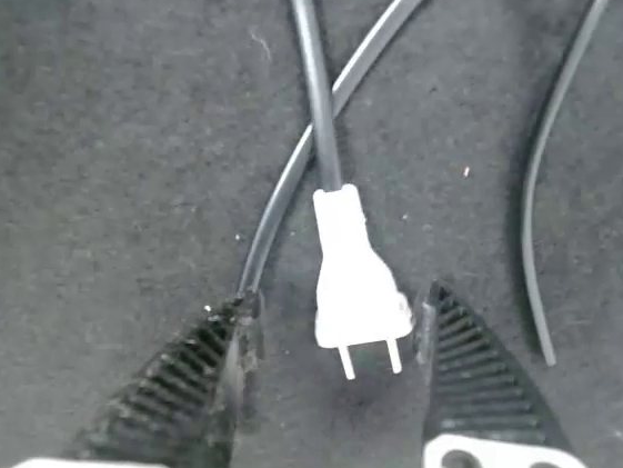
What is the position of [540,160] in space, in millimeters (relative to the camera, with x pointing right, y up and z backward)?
(54, 17, -120)

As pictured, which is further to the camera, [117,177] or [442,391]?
[117,177]

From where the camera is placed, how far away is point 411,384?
0.481ft

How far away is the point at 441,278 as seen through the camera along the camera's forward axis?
0.436ft

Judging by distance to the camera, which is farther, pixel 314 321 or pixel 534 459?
pixel 314 321

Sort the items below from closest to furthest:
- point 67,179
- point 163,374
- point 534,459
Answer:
point 534,459 < point 163,374 < point 67,179

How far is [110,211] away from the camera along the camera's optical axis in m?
0.12

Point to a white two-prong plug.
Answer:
[359, 287]

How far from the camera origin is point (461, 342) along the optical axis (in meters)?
0.10

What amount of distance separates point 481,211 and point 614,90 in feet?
0.13

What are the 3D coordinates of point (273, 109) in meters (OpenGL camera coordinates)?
(-0.009, 0.028, -0.114)

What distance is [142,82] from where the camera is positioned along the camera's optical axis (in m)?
0.11

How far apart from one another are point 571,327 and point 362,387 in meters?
0.06

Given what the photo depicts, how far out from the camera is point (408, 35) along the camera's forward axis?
0.11 m

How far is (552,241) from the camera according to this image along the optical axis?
0.13 metres

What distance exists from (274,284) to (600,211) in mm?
84

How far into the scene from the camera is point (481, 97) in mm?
114
